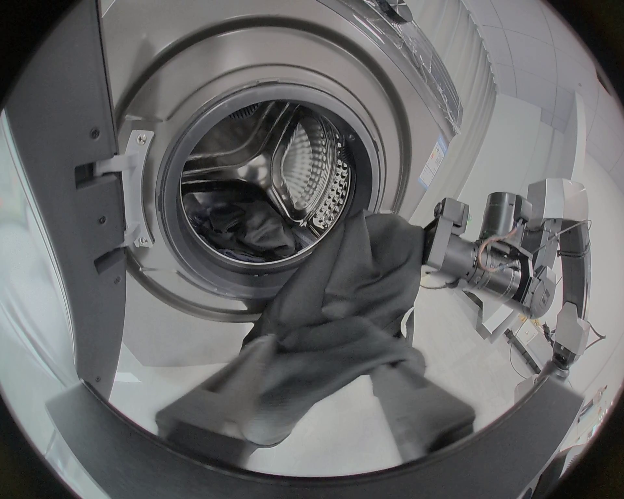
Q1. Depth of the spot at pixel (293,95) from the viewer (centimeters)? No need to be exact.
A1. That's 13 centimeters.

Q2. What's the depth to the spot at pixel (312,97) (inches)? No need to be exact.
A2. Maybe 5 inches.

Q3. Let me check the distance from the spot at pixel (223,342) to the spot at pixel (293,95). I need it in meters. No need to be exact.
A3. It comes to 0.46 meters.

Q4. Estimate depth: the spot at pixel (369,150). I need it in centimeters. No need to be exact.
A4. 21 centimeters.

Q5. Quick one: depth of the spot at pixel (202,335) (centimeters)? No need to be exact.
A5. The spot at pixel (202,335) sits about 28 centimeters away.

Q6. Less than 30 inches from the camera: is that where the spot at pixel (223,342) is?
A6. Yes.

